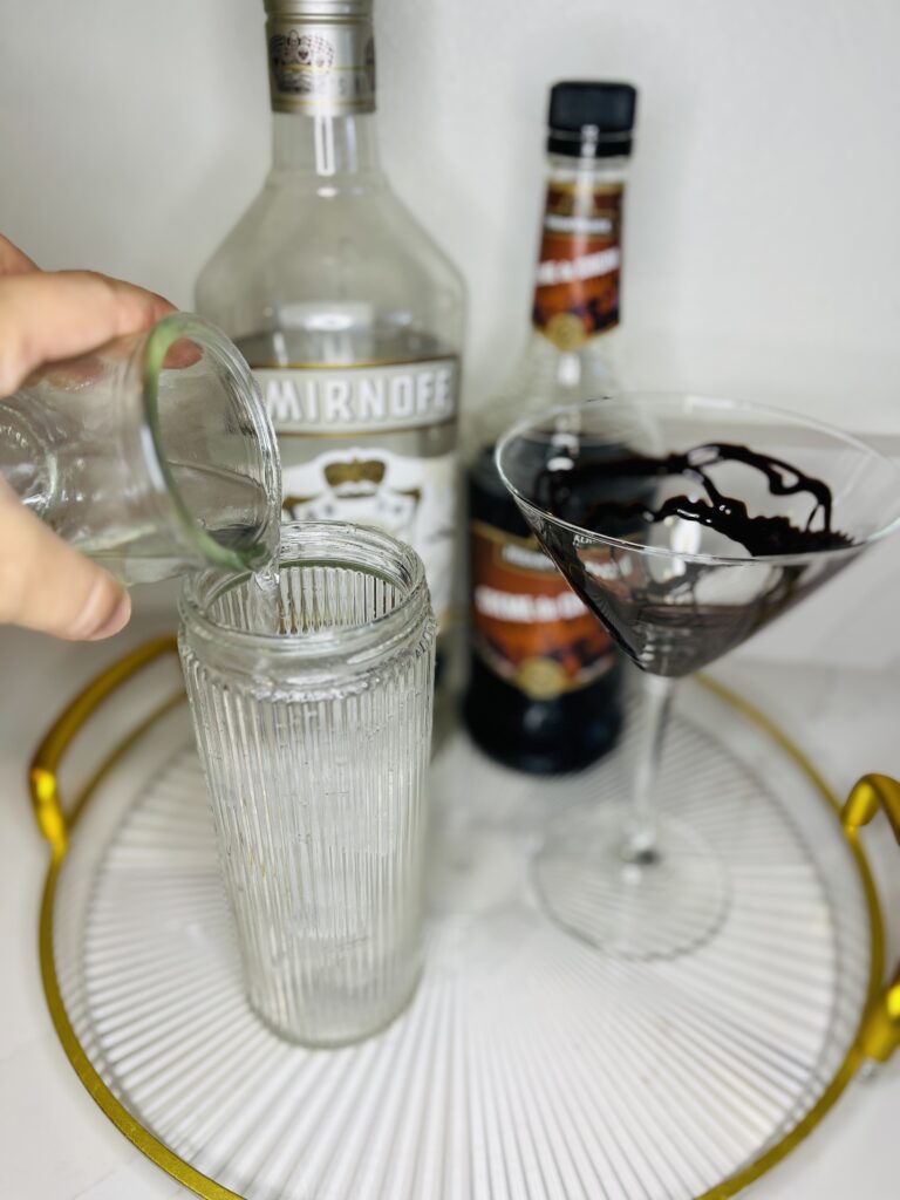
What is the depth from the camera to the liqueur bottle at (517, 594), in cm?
53.0
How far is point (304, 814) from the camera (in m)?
0.39
